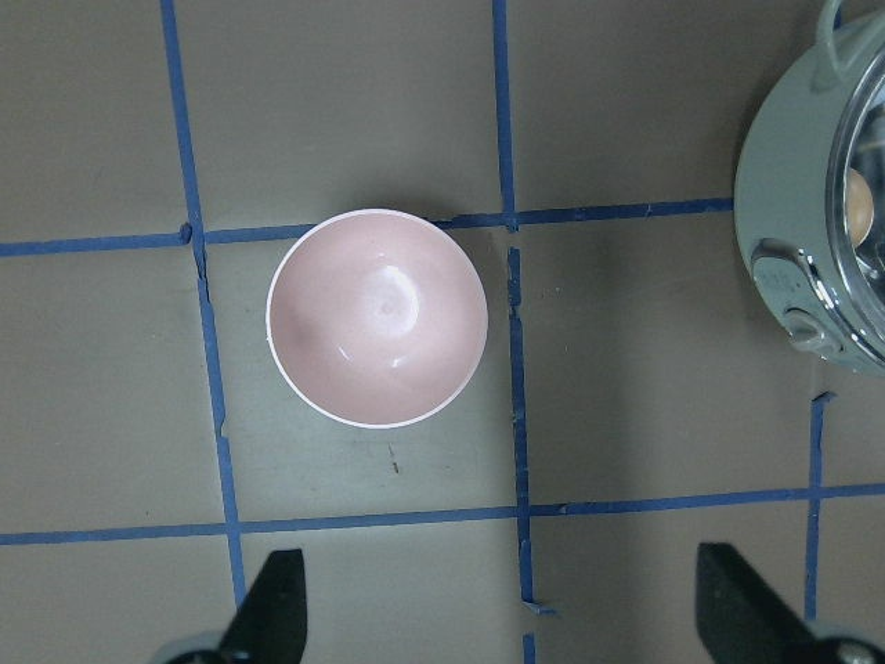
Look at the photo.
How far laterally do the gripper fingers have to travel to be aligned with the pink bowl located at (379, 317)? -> Approximately 64 mm left.
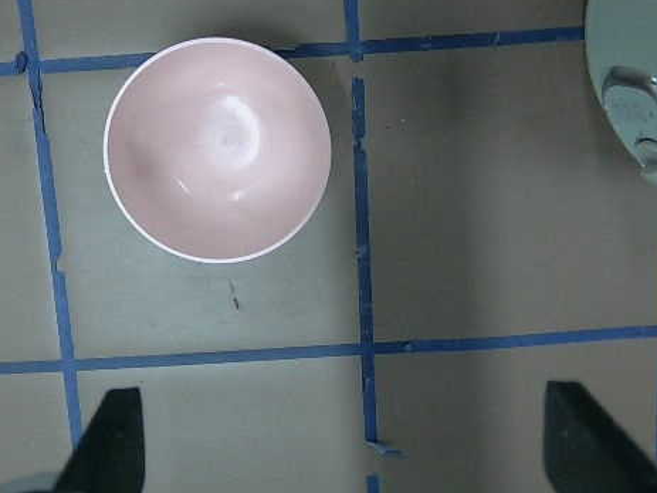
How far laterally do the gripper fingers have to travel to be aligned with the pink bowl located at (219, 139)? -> Approximately 64 mm left.
